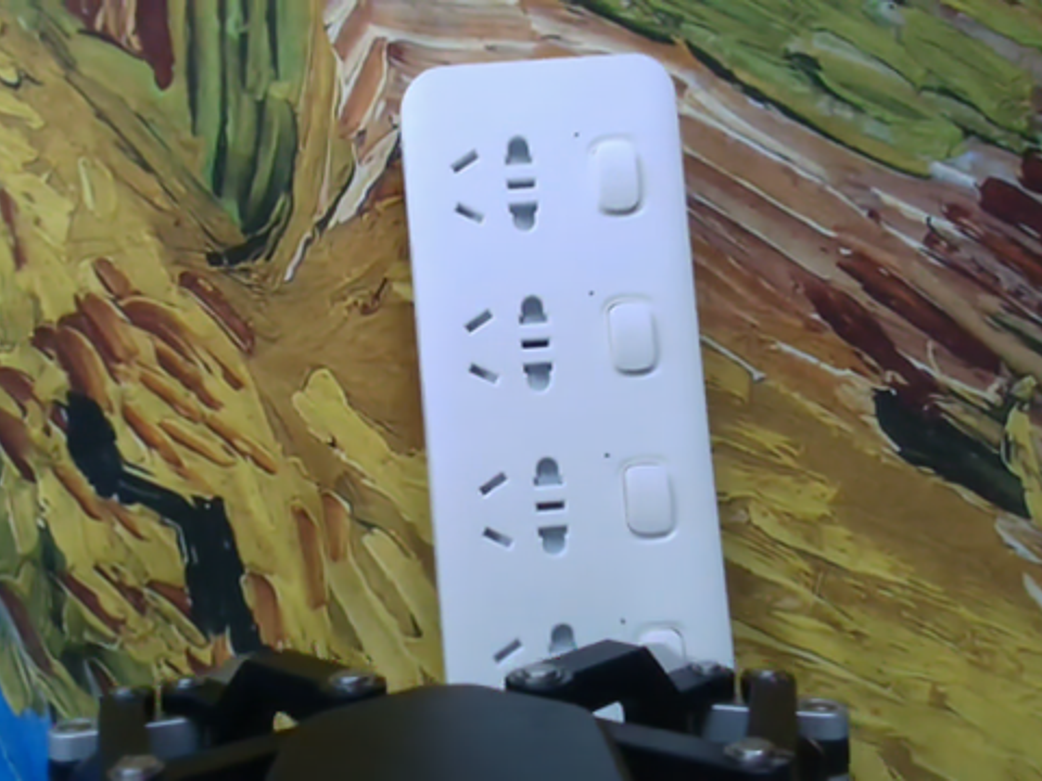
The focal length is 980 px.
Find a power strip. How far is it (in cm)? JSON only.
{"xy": [554, 348], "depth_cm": 25.2}
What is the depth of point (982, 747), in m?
0.28
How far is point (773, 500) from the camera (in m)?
0.28
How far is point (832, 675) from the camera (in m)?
0.28
